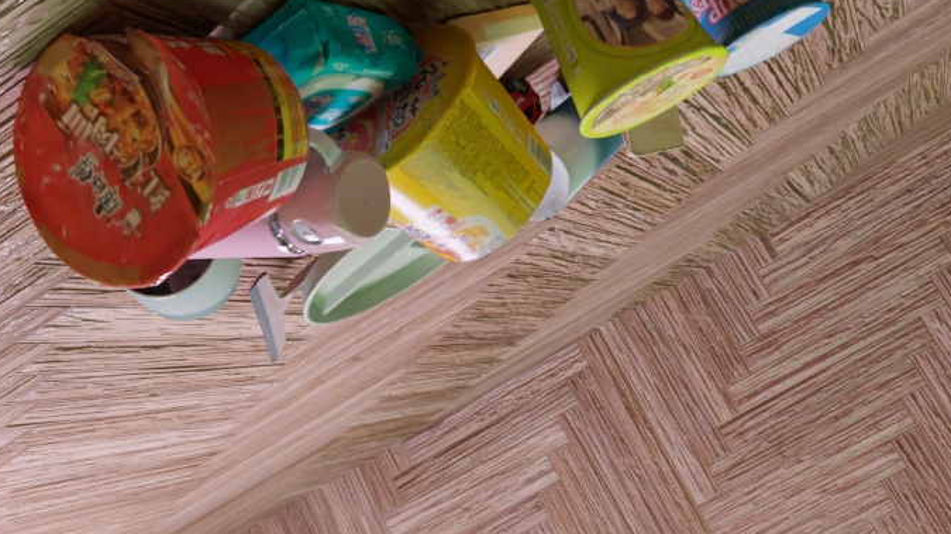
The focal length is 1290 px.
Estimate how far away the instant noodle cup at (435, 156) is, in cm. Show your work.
Edges: (415, 34), (547, 216)
Physical span ~ 15.2 cm
Apparent span = sqrt((547 - 415)**2 + (216 - 34)**2) = 225 px
Distance = focal length * physical span / apparent span = 1290 * 15.2 / 225 = 87.1 cm
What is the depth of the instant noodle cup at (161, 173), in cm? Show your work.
Edges: (12, 146), (309, 146)
Physical span ~ 16.3 cm
Apparent span = 309 - 12 = 297 px
Distance = focal length * physical span / apparent span = 1290 * 16.3 / 297 = 70.8 cm
